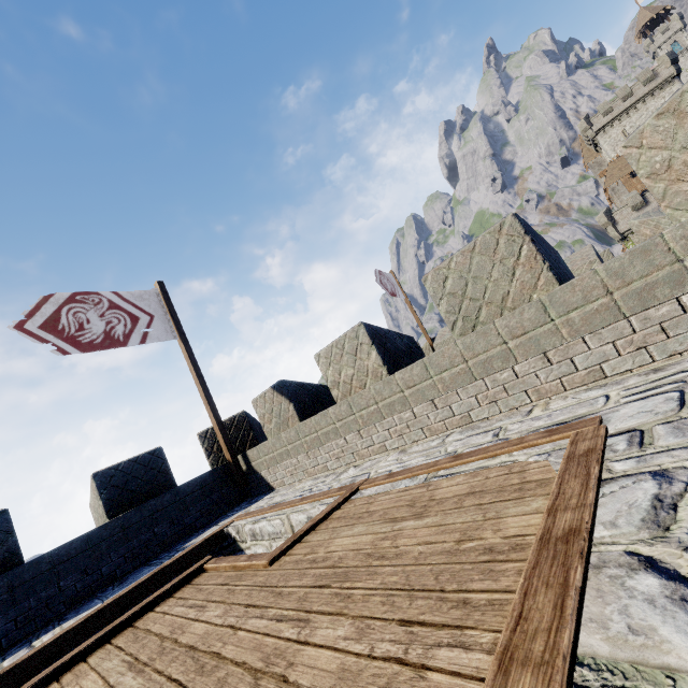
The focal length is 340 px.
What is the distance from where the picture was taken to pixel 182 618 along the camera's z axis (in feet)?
9.36

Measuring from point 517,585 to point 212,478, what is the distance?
7.80m

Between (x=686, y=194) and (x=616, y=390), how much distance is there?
76.2 inches

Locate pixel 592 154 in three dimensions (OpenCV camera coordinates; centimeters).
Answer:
(4560, -3477, 6303)

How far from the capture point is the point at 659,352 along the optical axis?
10.1ft

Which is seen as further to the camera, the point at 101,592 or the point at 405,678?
the point at 101,592

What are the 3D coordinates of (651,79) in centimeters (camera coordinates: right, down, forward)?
(4230, -3640, 4725)

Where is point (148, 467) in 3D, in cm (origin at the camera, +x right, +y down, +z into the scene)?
(-422, 266, 745)

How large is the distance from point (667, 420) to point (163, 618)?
13.7ft

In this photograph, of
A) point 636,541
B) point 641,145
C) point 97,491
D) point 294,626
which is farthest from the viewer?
point 97,491

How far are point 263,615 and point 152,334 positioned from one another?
7.26 meters

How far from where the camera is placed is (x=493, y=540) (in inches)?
69.3

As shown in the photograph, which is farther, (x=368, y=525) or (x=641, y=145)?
(x=641, y=145)

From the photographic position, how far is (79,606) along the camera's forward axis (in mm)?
5633

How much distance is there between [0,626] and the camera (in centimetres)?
511

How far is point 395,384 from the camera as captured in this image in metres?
4.95

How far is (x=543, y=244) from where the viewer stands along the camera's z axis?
13.4 feet

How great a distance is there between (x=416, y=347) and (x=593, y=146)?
73.8 meters

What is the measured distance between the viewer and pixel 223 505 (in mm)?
7797

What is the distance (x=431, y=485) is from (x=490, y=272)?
2563 millimetres

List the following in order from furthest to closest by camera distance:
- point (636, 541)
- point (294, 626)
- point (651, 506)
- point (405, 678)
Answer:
1. point (294, 626)
2. point (651, 506)
3. point (636, 541)
4. point (405, 678)

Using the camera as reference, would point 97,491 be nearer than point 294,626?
No

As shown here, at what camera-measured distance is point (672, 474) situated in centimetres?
156
